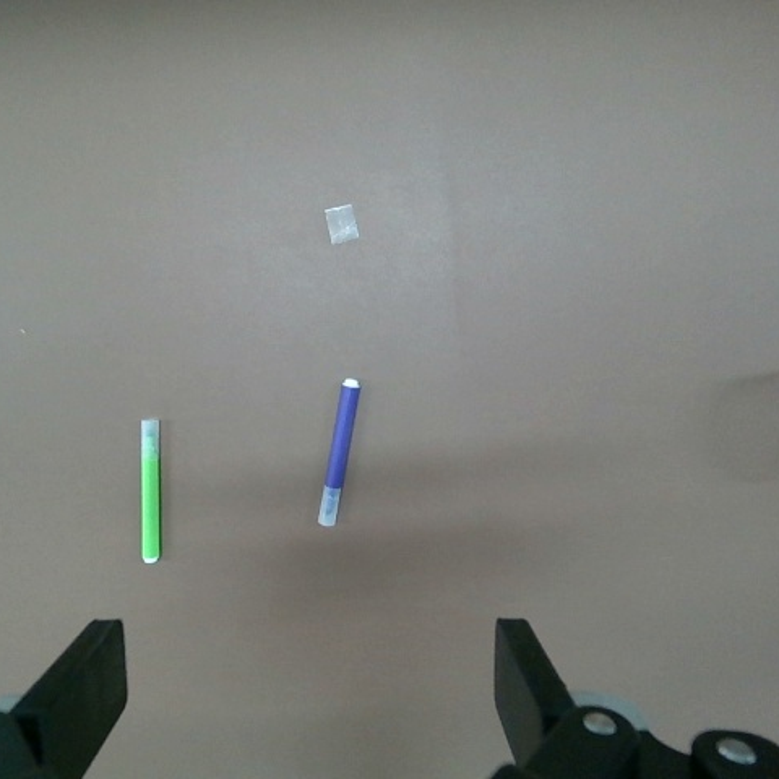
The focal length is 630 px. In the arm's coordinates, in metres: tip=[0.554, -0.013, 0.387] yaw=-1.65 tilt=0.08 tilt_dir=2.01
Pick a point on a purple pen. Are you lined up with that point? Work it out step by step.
Purple pen: pixel (351, 388)
Going straight down, the gripper lands at: (371, 410)
Gap right in the picture ≈ -0.017 m
Gap up in the picture ≈ 0.020 m
Picture right, in the arm's axes = (cos(yaw), sin(yaw)) = (cos(-1.65), sin(-1.65)) = (-0.079, -0.997)
Picture up, in the arm's axes = (-sin(yaw), cos(yaw)) = (0.997, -0.079)
Move = gap right · picture right + gap up · picture up = -0.017 · (-0.079, -0.997) + 0.020 · (0.997, -0.079) = (0.021, 0.015) m
Target = tip + move = (0.554, -0.013) + (0.021, 0.015) = (0.575, 0.002) m
Distance to move = √(0.021² + 0.015²) = 0.026 m
Lined up (within 0.02 m)? 0.026 ≥ 0.02, so no
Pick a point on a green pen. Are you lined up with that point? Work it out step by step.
Green pen: pixel (148, 426)
Going straight down, the gripper lands at: (371, 410)
Gap right in the picture ≈ -0.201 m
Gap up in the picture ≈ -0.013 m
Picture right, in the arm's axes = (cos(yaw), sin(yaw)) = (cos(-1.65), sin(-1.65)) = (-0.079, -0.997)
Picture up, in the arm's axes = (-sin(yaw), cos(yaw)) = (0.997, -0.079)
Move = gap right · picture right + gap up · picture up = -0.201 · (-0.079, -0.997) + (-0.013) · (0.997, -0.079) = (0.003, 0.201) m
Target = tip + move = (0.554, -0.013) + (0.003, 0.201) = (0.557, 0.188) m
Distance to move = √(0.003² + 0.201²) = 0.201 m
Lined up (within 0.02 m)? 0.201 ≥ 0.02, so no
